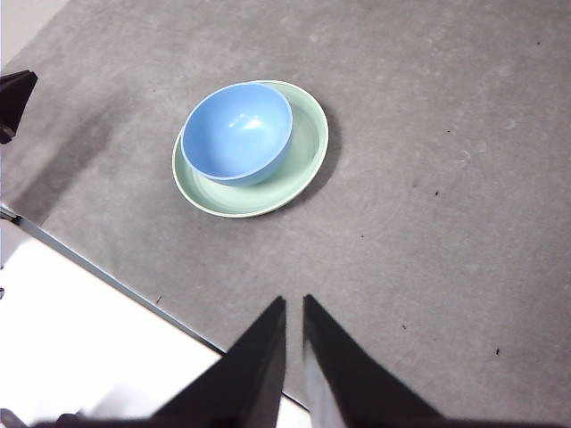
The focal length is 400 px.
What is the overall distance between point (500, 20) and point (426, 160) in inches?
9.08

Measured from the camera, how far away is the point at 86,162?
0.573m

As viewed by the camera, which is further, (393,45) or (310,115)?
(393,45)

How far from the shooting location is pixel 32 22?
746 mm

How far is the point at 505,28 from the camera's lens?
513 millimetres

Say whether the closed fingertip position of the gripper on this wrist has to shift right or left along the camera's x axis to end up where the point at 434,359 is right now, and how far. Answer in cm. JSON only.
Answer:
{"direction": "right", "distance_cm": 12.9}

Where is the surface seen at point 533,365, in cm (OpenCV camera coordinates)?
(20.8, 13.2, 35.0)

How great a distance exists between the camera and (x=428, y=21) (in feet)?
1.789

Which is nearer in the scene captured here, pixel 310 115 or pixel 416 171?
pixel 416 171

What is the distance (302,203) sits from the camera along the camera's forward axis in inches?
18.41

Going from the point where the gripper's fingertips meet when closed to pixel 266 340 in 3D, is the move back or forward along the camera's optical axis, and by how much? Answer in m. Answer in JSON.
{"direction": "back", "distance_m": 0.030}

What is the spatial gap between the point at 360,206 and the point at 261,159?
13.8 centimetres

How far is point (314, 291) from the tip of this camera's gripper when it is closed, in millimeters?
302

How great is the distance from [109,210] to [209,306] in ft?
0.660

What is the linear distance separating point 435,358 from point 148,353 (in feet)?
0.957

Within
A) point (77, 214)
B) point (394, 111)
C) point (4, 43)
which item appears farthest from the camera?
point (4, 43)

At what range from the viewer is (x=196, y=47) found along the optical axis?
2.066 ft

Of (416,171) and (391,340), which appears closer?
(391,340)

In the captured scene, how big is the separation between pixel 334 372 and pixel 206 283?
0.391m

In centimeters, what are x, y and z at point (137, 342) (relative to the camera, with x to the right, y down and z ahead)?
(-16.8, 14.2, 43.9)

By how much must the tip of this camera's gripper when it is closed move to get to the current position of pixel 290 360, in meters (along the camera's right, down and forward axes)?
(-0.003, 0.116, 0.273)

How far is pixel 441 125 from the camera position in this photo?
471 millimetres

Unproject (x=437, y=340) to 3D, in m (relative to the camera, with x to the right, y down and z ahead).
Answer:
(0.135, 0.118, 0.375)

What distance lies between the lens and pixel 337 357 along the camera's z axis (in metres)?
0.085

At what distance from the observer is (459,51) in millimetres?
513

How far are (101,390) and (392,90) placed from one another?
480 mm

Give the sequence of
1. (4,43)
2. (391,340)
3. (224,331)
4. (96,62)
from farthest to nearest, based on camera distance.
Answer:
(4,43) > (96,62) > (224,331) > (391,340)
